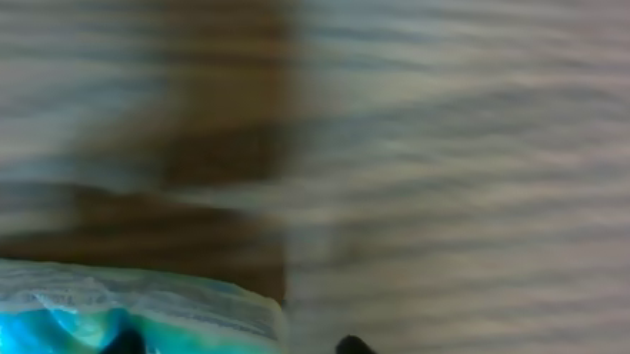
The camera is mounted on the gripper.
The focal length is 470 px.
[INFO] distance from camera to the spot at <612, 341>: 0.136m.
[INFO] depth to the spot at <136, 183>: 0.095m.
[INFO] the spot at <595, 12> z distance from camera: 0.104m.
[INFO] 3D dist the spot at <569, 60> to the spot at <595, 12>: 0.010m.
[INFO] the spot at <66, 266> range from camera: 0.096m.
[INFO] Euclidean distance the spot at <612, 341> to the spot at <66, 266>: 0.144m.
[INFO] the spot at <513, 86> z-depth: 0.106m.
